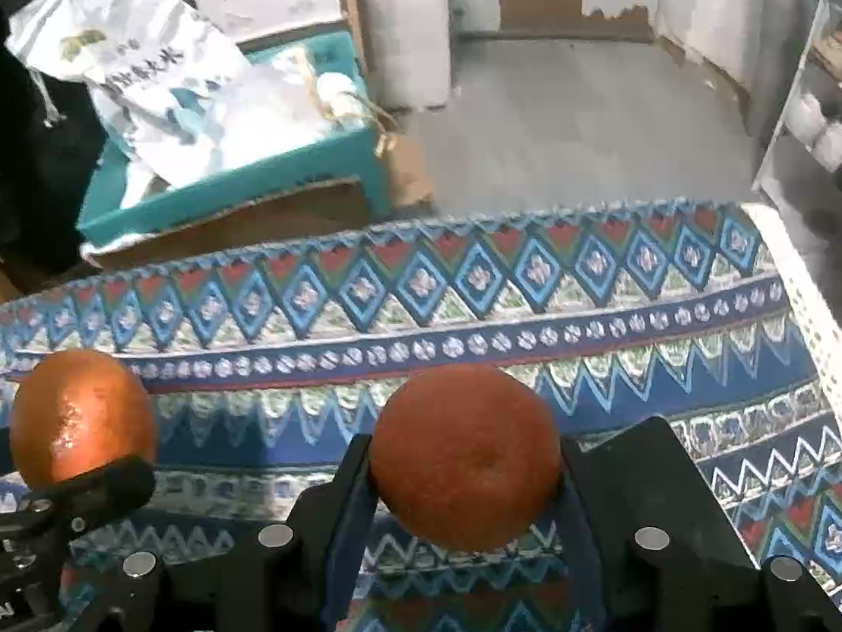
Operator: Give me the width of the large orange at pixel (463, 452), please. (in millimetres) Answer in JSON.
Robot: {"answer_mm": 42}
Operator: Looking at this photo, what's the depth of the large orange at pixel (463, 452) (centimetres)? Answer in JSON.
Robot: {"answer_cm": 9.2}
